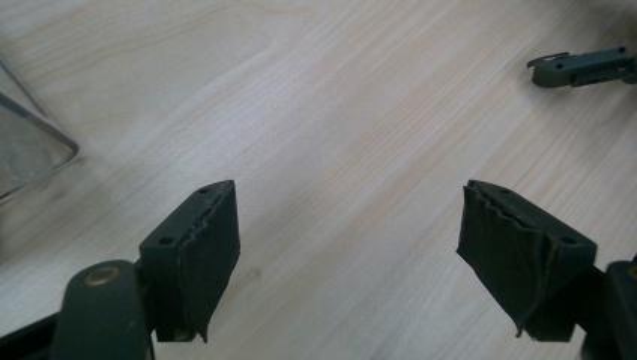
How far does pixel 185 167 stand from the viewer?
143mm

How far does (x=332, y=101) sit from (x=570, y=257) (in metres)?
0.126

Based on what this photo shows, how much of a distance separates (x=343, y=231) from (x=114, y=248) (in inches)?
3.83

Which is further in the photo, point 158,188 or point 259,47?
point 259,47

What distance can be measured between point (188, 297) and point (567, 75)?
225 millimetres

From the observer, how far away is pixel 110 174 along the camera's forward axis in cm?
13.5

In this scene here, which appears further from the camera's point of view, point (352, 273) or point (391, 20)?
point (391, 20)

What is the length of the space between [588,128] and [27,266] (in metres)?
0.308

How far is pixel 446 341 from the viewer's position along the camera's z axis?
0.520ft

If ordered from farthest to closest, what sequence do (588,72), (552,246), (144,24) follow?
1. (588,72)
2. (144,24)
3. (552,246)

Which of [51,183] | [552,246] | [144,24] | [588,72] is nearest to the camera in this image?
[552,246]

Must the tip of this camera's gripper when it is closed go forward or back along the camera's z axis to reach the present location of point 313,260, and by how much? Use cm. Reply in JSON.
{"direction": "forward", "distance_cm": 3.6}

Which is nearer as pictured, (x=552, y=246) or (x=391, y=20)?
(x=552, y=246)

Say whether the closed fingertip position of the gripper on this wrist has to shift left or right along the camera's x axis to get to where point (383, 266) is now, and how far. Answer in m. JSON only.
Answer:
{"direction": "right", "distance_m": 0.022}

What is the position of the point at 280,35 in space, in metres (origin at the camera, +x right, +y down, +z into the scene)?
(-0.020, -0.075, 0.168)

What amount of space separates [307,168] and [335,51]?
67 millimetres

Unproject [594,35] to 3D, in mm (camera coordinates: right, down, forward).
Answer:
(198, -104, 233)

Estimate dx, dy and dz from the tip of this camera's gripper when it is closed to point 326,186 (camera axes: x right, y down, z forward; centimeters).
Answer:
(-0.6, -0.4, 4.5)

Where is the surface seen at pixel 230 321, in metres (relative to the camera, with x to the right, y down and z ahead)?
(-0.037, 0.059, 0.136)

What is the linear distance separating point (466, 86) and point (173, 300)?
0.191 m

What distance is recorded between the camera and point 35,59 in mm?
137

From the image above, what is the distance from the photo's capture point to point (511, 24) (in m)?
0.213

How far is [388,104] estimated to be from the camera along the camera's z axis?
0.577 feet

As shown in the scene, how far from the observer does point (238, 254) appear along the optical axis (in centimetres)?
9.8

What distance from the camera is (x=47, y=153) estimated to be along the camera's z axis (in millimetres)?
131

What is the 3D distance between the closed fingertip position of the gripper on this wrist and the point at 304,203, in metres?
0.044

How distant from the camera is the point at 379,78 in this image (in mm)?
178
